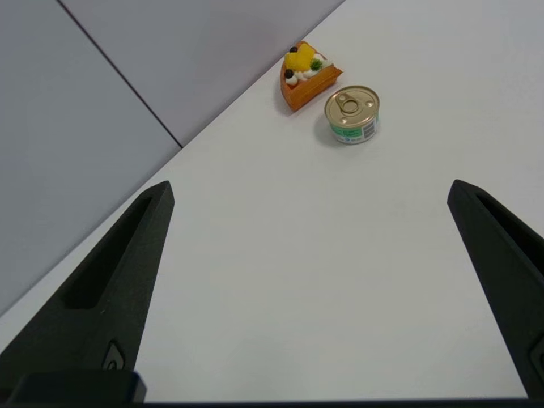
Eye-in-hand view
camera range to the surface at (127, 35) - 407 mm
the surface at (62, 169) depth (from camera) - 435 mm
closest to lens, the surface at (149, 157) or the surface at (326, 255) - The surface at (326, 255)
